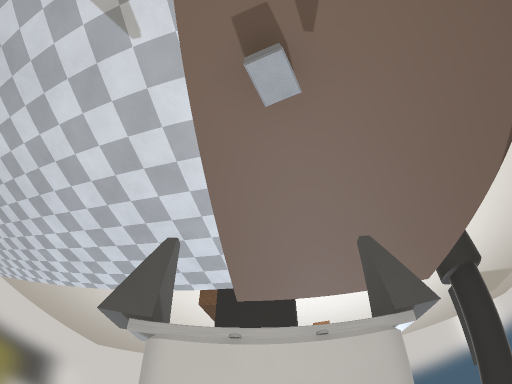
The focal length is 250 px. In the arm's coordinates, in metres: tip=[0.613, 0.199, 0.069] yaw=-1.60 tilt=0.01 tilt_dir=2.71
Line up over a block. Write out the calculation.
Block: pixel (272, 74)
Spot straight below the gripper: (265, 155)
Error right in the image ≈ 0.002 m
Error up in the image ≈ 0.074 m
Image right, in the arm's axes = (cos(yaw), sin(yaw)) = (cos(-1.60), sin(-1.60)) = (-0.029, -1.000)
Image up, in the arm's axes = (-sin(yaw), cos(yaw)) = (1.000, -0.029)
Move = error right · image right + error up · image up = 0.002 · (-0.029, -1.000) + 0.074 · (1.000, -0.029) = (0.074, -0.004) m
Target = tip + move = (0.613, 0.199) + (0.074, -0.004) = (0.687, 0.195) m
Distance to move = √(0.074² + (-0.004)²) = 0.074 m
Lined up before moving (within 0.02 m)? 0.074 ≥ 0.02, so no
